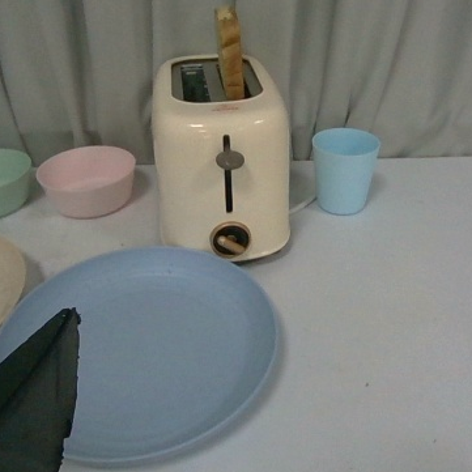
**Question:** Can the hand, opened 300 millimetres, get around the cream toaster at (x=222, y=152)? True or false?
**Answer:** True.

